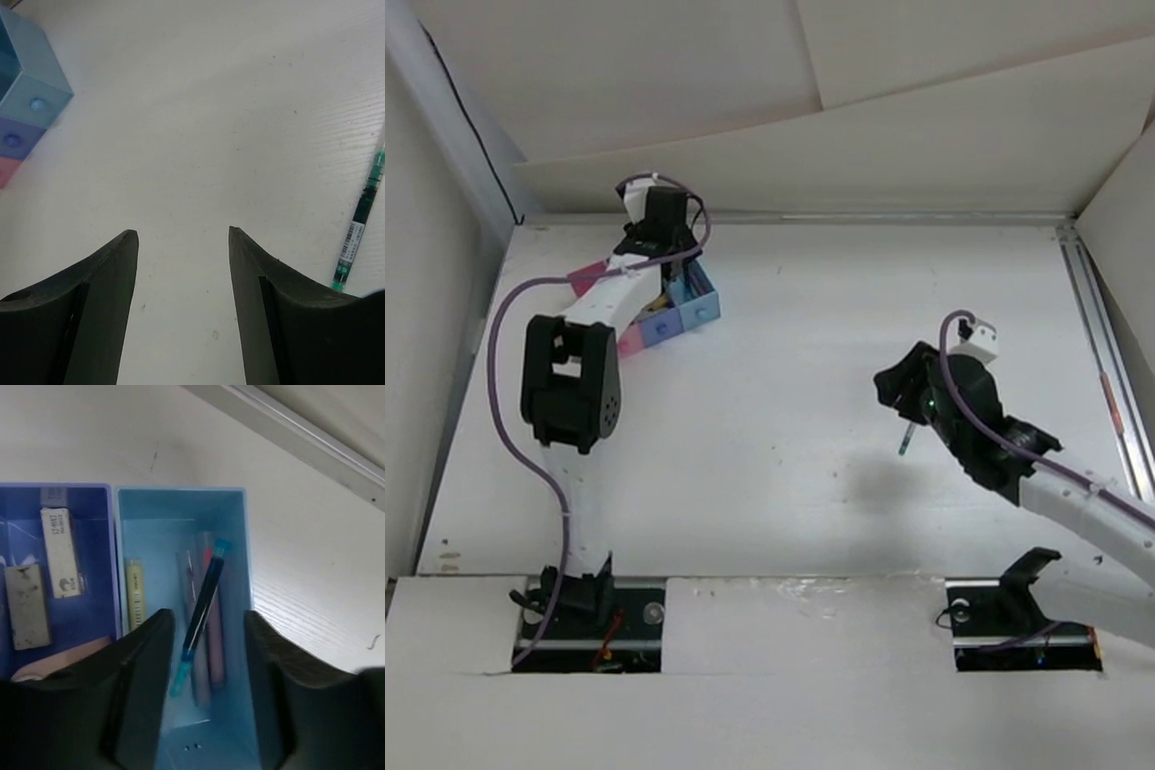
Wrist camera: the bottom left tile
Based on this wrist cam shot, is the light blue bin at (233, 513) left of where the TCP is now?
no
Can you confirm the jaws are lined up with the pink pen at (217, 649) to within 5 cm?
no
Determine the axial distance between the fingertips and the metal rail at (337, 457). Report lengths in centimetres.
About 19.8 cm along the axis.
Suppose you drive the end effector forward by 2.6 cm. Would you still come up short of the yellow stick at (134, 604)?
yes
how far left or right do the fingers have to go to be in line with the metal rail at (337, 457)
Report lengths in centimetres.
From here, 12.0 cm to the right.
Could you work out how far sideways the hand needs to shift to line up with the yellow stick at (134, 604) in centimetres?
5.3 cm to the left or so.
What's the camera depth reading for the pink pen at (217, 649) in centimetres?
Roughly 23.9 cm from the viewpoint.
